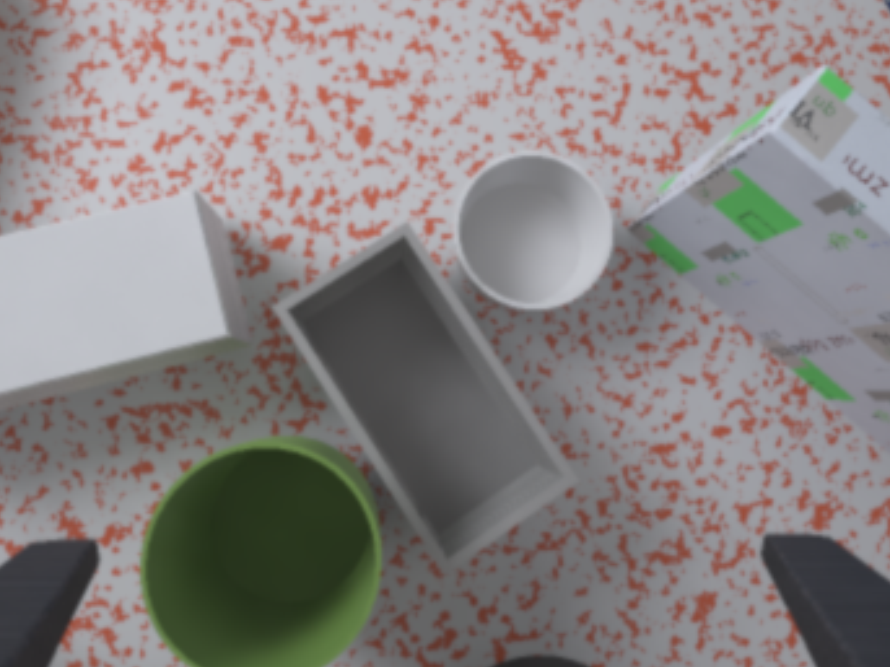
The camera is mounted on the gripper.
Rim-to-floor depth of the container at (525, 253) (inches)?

0.9

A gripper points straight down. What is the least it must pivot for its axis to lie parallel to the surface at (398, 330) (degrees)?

90

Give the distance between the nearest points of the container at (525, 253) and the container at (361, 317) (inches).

0.3

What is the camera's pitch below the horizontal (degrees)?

84

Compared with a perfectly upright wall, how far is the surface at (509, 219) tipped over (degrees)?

90

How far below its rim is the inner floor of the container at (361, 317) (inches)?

1.6

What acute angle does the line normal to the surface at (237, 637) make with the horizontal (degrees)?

1

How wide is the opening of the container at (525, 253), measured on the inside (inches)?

1.8

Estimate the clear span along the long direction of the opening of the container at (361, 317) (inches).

3.1

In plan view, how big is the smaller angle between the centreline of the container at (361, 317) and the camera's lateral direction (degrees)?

57

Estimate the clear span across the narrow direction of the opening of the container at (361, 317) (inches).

1.5

